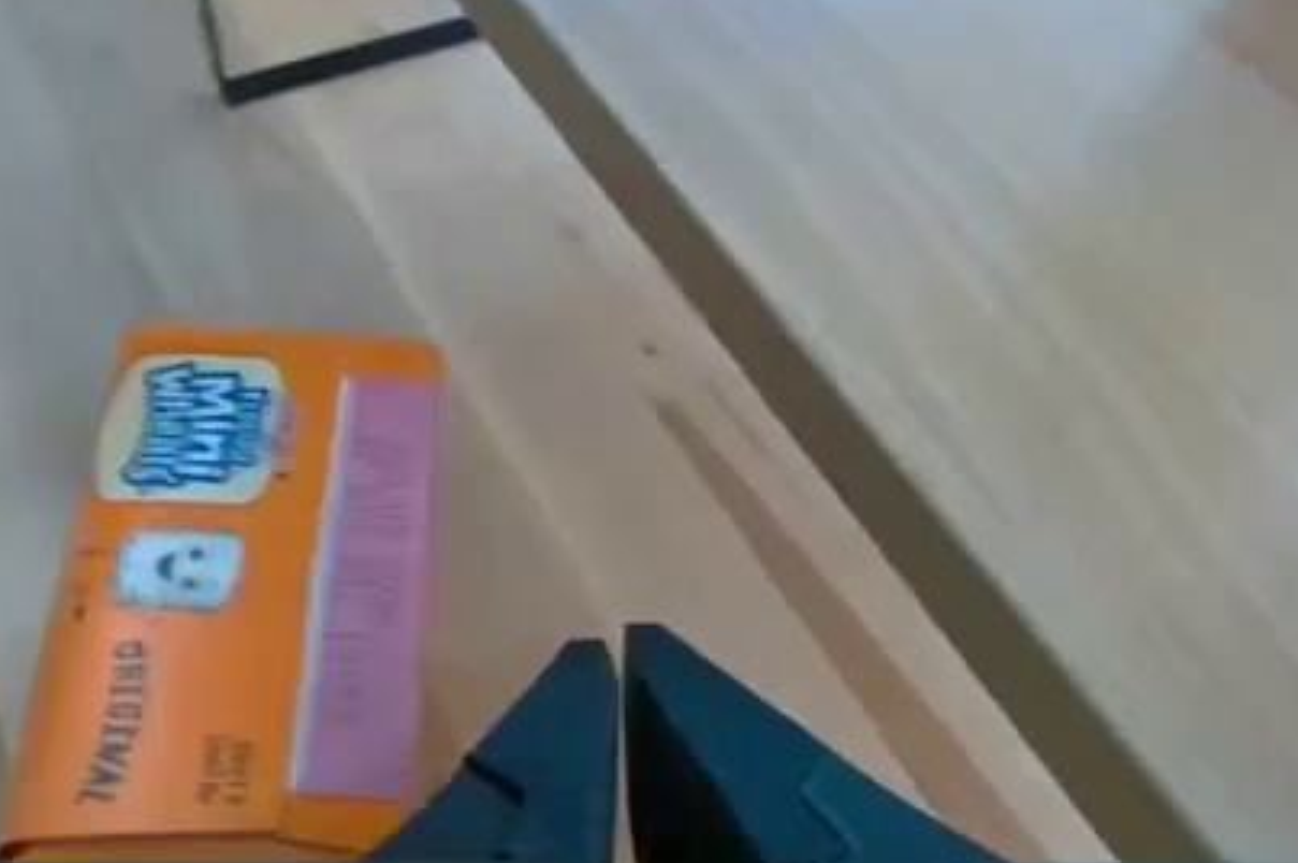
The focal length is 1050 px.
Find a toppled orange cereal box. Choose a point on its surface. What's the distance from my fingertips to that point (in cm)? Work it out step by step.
Where the fingertips would meet: pixel (621, 665), depth ≈ 10.9 cm
Toppled orange cereal box: pixel (220, 729), depth ≈ 11.0 cm
Ahead = object depth − fingertip depth = 11.0 − 10.9 = 0.1 cm
Right of the fingertips ≈ -4.2 cm
Down from the fingertips ≈ 0.7 cm
Total distance = √(ahead² + right² + down²) = √(0.1² + (-4.2)² + 0.7²) = 4.3 cm
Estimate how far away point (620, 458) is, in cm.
27.9
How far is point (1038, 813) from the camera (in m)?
0.238
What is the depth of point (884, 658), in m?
0.255
